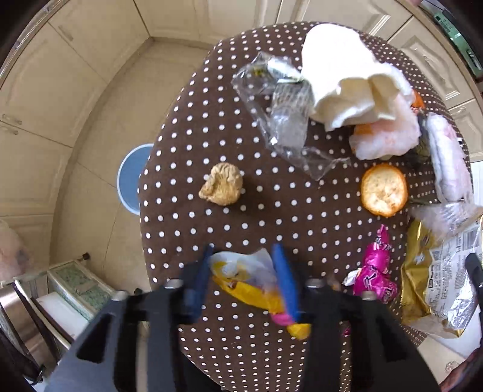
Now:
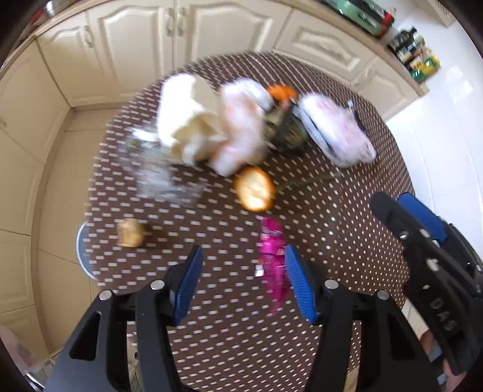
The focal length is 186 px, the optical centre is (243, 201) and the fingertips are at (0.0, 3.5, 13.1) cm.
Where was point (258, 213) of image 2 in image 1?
[370, 215]
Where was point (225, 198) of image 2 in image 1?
[346, 184]
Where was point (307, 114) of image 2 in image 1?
[433, 135]
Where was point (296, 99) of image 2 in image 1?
[424, 111]
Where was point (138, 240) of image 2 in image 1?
[231, 197]
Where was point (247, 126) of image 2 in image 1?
[412, 120]
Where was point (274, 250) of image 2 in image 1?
[381, 266]
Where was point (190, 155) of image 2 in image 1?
[343, 116]
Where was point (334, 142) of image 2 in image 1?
[450, 177]
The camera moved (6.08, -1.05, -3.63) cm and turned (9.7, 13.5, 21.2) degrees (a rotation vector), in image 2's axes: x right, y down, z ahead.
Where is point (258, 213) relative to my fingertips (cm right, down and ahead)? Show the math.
Same point in image 1: (370, 215)
Lens distortion: too large to triangulate
Depth by eye ≈ 18.6 cm
Right of the camera = (x − centre x) × depth ÷ focal length = (258 − 243) × 18.6 ÷ 186 = 1.5 cm
Down from the camera = (y − centre y) × depth ÷ focal length = (213 − 201) × 18.6 ÷ 186 = 1.2 cm
From the fingertips = (right, down, depth) − fingertips = (1.5, 1.2, 18.6) − (0.0, 3.5, 13.1) = (1.5, -2.3, 5.5) cm
Would closing now pinch that exact spot? no
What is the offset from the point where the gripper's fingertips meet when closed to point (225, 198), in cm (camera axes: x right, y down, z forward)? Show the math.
Same point in image 1: (346, 184)
Lens distortion: too large to triangulate
Depth by eye ≈ 18.1 cm
Right of the camera = (x − centre x) × depth ÷ focal length = (225 − 243) × 18.1 ÷ 186 = -1.8 cm
Down from the camera = (y − centre y) × depth ÷ focal length = (198 − 201) × 18.1 ÷ 186 = -0.3 cm
From the fingertips = (right, down, depth) − fingertips = (-1.8, -0.3, 18.1) − (0.0, 3.5, 13.1) = (-1.8, -3.8, 5.0) cm
Would closing now pinch that exact spot? no
